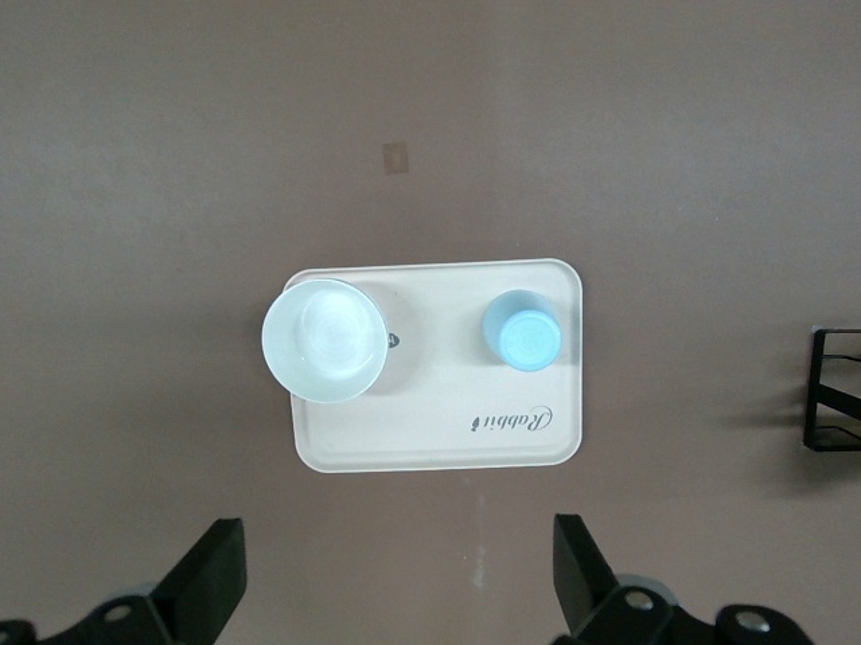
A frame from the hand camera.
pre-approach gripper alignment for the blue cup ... Right 0.085 metres; up 0.035 metres.
